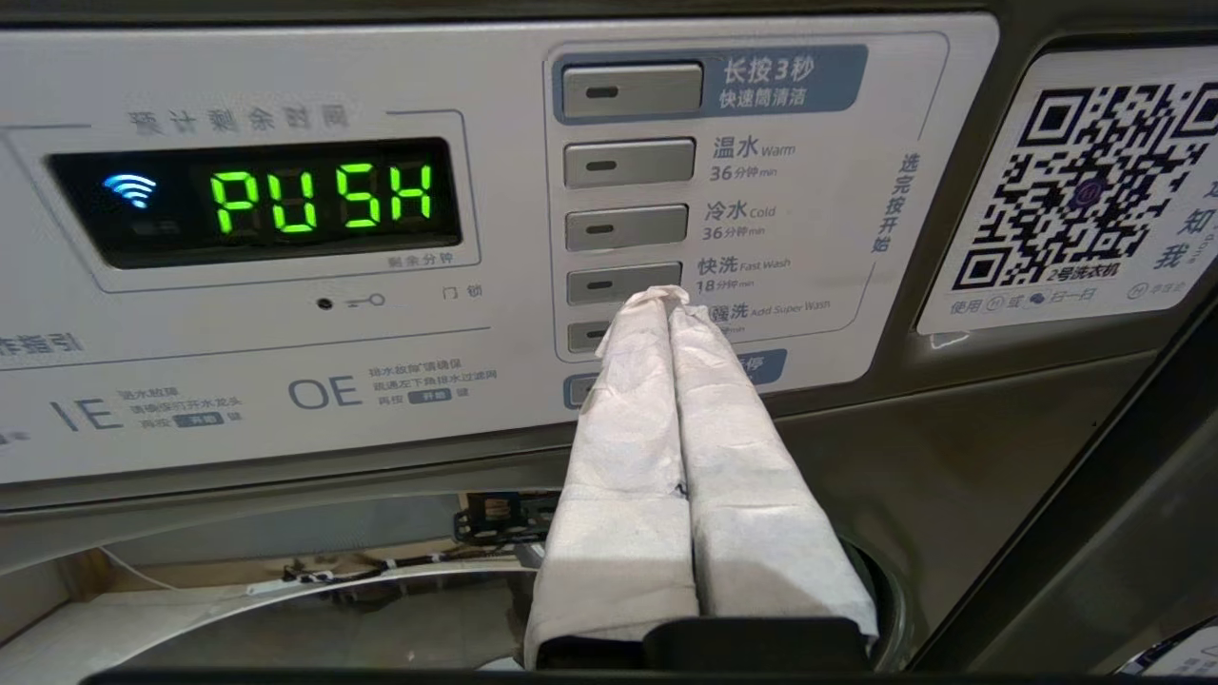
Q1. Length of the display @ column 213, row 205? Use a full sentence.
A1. The estimate for the length of the display @ column 213, row 205 is 0.067 m.

